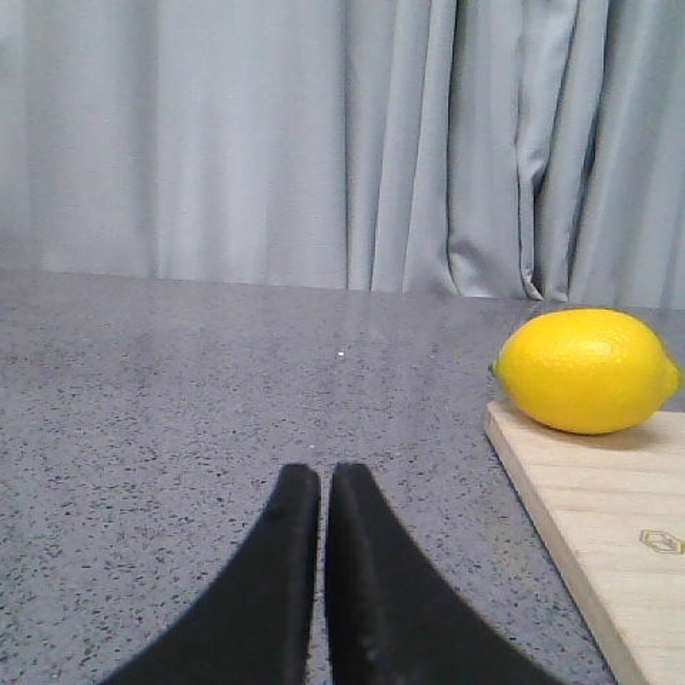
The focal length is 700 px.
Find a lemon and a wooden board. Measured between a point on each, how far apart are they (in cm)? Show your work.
Lemon: at (590, 371), depth ≈ 34.4 cm
Wooden board: at (657, 514), depth ≈ 30.5 cm
Gap across the image ≈ 6.0 cm
Depth gap = 34.4 - 30.5 = 3.9 cm
Total distance = √(gap across the image² + depth gap²) = √(6.0² + 3.9²) = 7.2 cm
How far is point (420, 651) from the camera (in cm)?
6.3
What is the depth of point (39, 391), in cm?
42.4
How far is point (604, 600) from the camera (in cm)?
24.8
